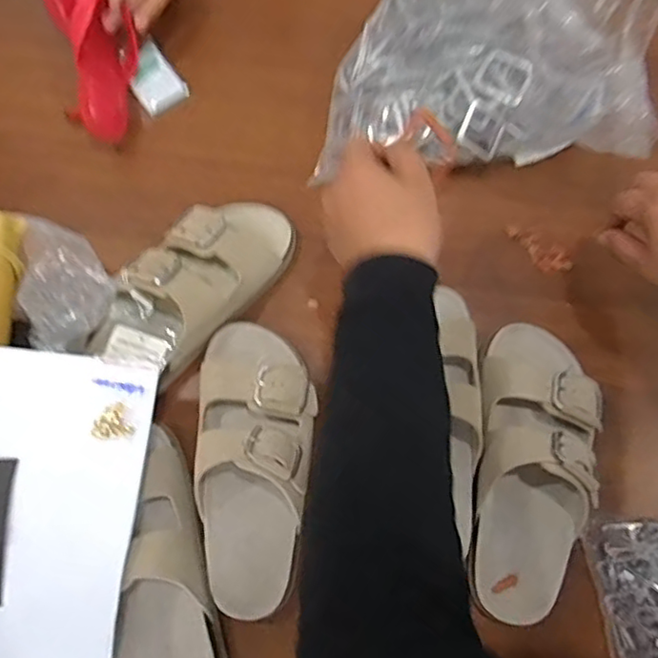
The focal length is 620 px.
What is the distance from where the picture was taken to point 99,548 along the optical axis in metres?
0.46

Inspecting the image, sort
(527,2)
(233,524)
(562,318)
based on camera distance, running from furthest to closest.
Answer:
1. (562,318)
2. (233,524)
3. (527,2)

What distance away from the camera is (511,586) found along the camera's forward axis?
0.50m

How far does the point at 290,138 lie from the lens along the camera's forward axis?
65.2 centimetres

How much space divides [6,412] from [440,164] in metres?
0.43

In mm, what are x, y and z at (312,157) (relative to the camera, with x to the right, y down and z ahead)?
(-17, -177, 644)

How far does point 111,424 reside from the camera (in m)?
0.48

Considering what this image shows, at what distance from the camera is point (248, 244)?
1.923 ft

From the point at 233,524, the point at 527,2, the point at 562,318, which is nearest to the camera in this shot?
the point at 527,2

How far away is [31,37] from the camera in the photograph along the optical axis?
2.229 ft

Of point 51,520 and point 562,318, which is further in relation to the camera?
point 562,318

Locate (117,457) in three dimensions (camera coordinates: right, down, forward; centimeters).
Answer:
(-16.2, 9.8, 47.8)

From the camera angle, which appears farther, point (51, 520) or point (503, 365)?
point (503, 365)

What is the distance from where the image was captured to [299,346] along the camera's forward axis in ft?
1.92

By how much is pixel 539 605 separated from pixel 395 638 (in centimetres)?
22.6

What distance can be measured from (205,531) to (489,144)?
438mm

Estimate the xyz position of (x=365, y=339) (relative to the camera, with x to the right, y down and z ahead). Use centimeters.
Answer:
(2.3, 0.7, 39.8)

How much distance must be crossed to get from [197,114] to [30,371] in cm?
32.8

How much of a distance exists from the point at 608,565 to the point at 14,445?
18.95 inches

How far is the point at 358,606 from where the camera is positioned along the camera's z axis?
30.6 centimetres

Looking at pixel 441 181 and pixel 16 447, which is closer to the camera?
pixel 16 447

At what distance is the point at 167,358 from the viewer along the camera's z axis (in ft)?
1.82

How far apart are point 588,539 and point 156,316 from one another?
0.42 meters
